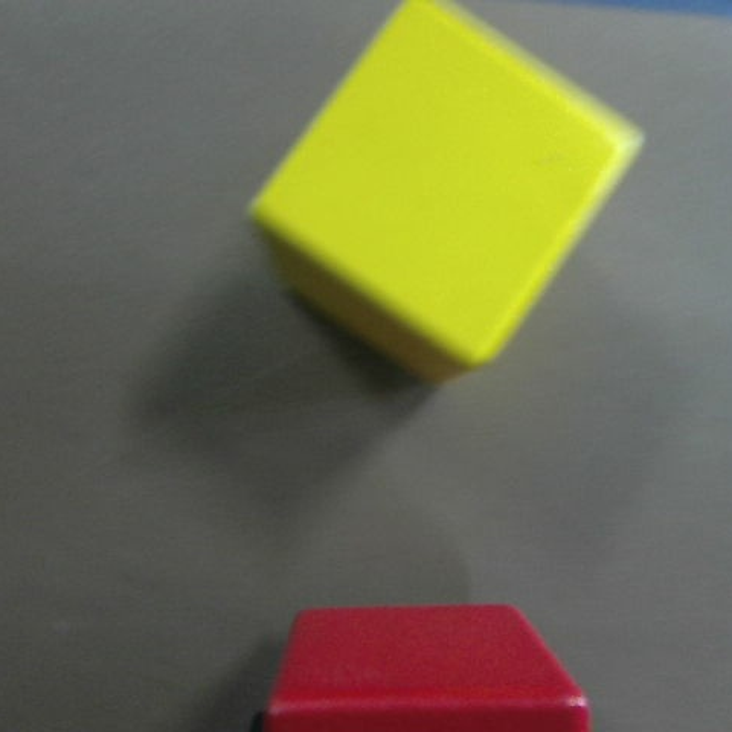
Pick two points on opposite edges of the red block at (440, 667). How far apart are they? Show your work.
Real span ≈ 4.7 cm
Edges: (279, 667), (563, 667)
Span in pixels = 563 - 279 = 284 px
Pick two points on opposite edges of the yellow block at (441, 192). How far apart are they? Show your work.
Real span ≈ 4.9 cm
Edges: (322, 109), (554, 272)
Span in pixels = √((554 - 322)² + (272 - 109)²) = 284 px
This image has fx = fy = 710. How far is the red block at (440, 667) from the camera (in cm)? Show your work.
Depth = focal length × real span / span in pixels = 710 × 4.7 / 284 = 11.8 cm
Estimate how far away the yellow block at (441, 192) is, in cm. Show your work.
Depth = focal length × real span / span in pixels = 710 × 4.9 / 284 = 12.3 cm
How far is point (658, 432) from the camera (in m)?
0.169
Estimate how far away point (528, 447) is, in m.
0.168
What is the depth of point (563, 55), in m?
0.175
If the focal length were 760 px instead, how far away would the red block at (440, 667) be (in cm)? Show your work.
Depth = focal length × real span / span in pixels = 760 × 4.7 / 284 = 12.6 cm
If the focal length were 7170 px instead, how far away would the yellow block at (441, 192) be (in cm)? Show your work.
Depth = focal length × real span / span in pixels = 7170 × 4.9 / 284 = 123.7 cm
